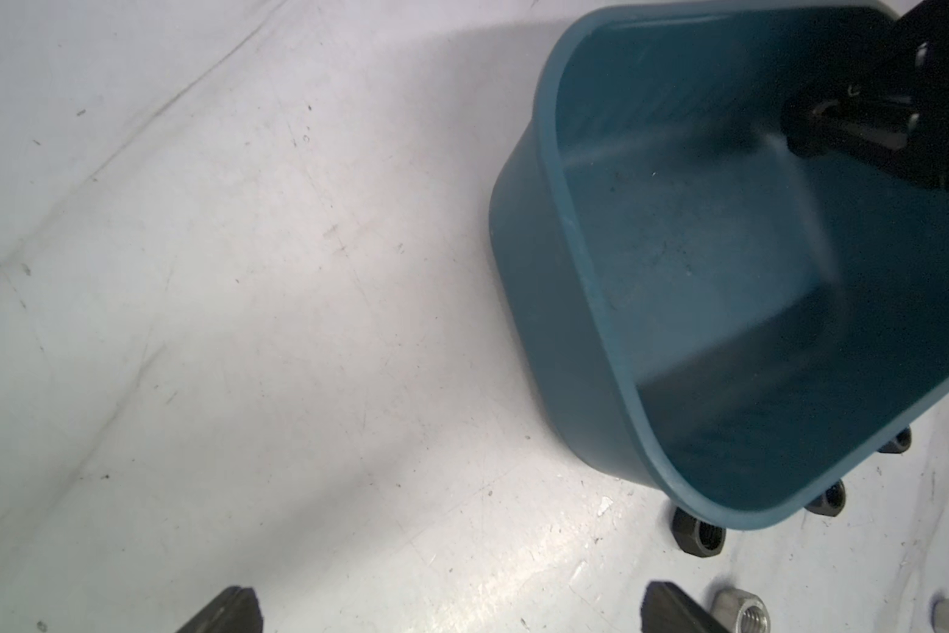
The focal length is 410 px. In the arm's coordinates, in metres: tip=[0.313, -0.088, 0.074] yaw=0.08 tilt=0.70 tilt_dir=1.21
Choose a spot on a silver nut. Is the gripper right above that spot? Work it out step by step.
Silver nut: at (737, 608)
Going straight down, the gripper lands at: (377, 537)
Offset right in the image ≈ 0.172 m
Offset up in the image ≈ -0.042 m
Image right, in the arm's axes = (cos(yaw), sin(yaw)) = (cos(0.08), sin(0.08)) = (0.997, 0.080)
Image up, in the arm's axes = (-sin(yaw), cos(yaw)) = (-0.080, 0.997)
Move = offset right * image right + offset up * image up = 0.172 * (0.997, 0.080) + (-0.042) * (-0.080, 0.997) = (0.175, -0.028) m
Target = tip + move = (0.313, -0.088) + (0.175, -0.028) = (0.488, -0.116) m
Length of the move = sqrt(0.175^2 + (-0.028)^2) = 0.177 m
Lined up (within 0.02 m)? 0.177 >= 0.02, so no
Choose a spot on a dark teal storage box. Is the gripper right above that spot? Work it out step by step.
Dark teal storage box: at (754, 300)
Going straight down, the gripper lands at: (377, 537)
Offset right in the image ≈ 0.212 m
Offset up in the image ≈ 0.103 m
Image right, in the arm's axes = (cos(yaw), sin(yaw)) = (cos(0.08), sin(0.08)) = (0.997, 0.080)
Image up, in the arm's axes = (-sin(yaw), cos(yaw)) = (-0.080, 0.997)
Move = offset right * image right + offset up * image up = 0.212 * (0.997, 0.080) + 0.103 * (-0.080, 0.997) = (0.203, 0.120) m
Target = tip + move = (0.313, -0.088) + (0.203, 0.120) = (0.516, 0.032) m
Length of the move = sqrt(0.203^2 + 0.120^2) = 0.236 m
Lined up (within 0.02 m)? 0.236 >= 0.02, so no
